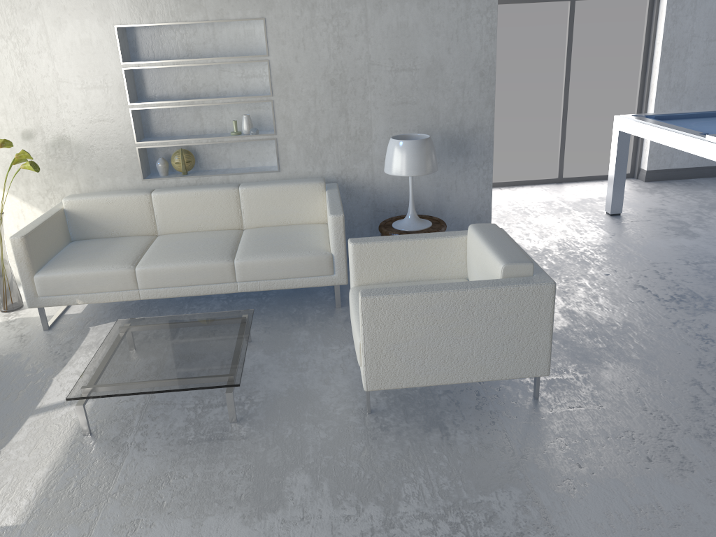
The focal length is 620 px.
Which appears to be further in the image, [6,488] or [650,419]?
[650,419]

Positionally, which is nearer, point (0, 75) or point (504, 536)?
point (504, 536)

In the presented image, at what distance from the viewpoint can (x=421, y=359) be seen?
2572mm

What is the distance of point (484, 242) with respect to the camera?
2795 millimetres

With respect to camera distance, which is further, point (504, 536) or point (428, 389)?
point (428, 389)

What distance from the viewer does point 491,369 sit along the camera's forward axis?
262cm

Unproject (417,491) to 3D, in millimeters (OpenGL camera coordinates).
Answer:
(216, -813, -2263)

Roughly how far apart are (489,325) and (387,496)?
0.79 meters

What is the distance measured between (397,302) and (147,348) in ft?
4.32

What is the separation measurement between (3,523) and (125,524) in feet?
1.47

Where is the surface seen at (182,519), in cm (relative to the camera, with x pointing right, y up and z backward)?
(-62, -89, -219)

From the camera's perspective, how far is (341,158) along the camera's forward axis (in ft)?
14.0

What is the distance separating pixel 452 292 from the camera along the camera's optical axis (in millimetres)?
2473

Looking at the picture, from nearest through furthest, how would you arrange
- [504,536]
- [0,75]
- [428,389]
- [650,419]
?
[504,536] → [650,419] → [428,389] → [0,75]

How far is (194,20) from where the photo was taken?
3.89 metres

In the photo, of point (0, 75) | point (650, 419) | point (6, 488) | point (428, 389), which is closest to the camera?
point (6, 488)

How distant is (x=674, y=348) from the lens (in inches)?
123

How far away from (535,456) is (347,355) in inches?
44.8

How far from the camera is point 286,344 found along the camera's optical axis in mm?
3375

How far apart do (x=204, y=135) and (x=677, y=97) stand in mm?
4509

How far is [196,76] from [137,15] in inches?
20.7

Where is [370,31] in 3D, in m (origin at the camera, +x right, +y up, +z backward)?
(0.08, 1.52, -4.00)

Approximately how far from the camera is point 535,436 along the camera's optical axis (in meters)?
2.52
